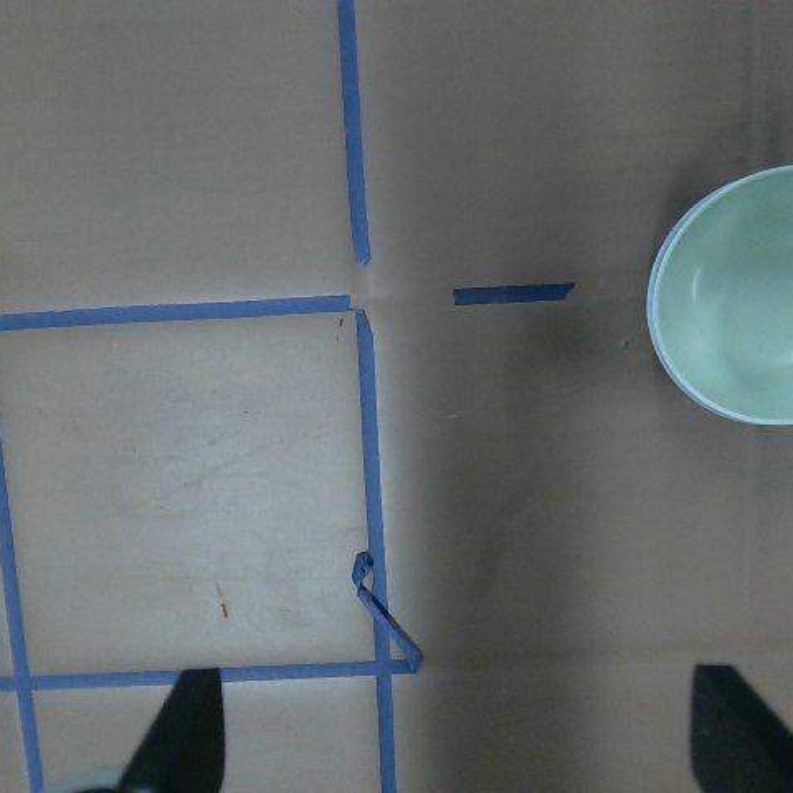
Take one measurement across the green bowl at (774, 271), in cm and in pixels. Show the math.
Actual span ≈ 13.9 cm
Edges: (785, 167), (785, 423)
Apparent span = 423 − 167 = 256 px
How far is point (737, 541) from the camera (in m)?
0.490
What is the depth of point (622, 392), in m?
0.479
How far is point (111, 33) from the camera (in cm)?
45.3
